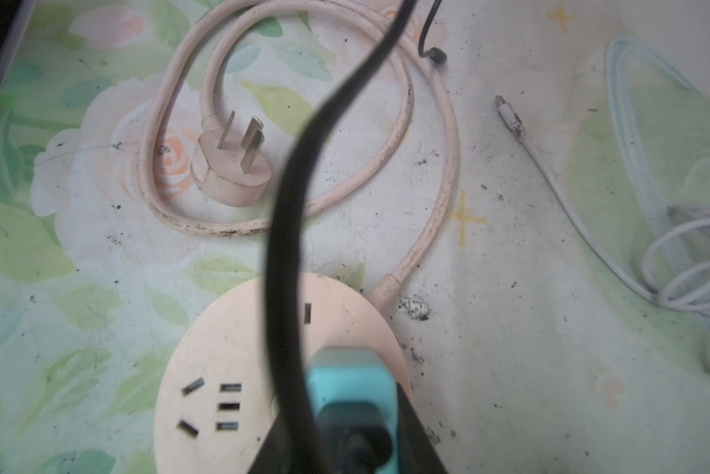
**If the camera rolled a full turn around its lens axis, which side of the image would the three-pin plug at <233, 168> be on, right or left?**
left

**With the gripper at the image centre, which of its sides is more likely to bump the round pink socket at <215, 365>, left or right?**
left

